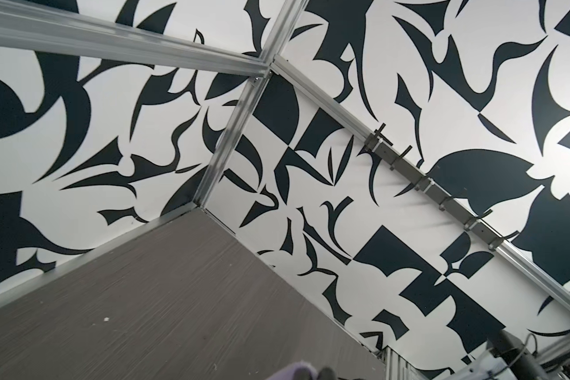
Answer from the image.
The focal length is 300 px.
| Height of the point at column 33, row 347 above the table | 0 inches |
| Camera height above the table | 22 inches |
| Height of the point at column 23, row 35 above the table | 15 inches |
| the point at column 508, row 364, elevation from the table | 15 inches |
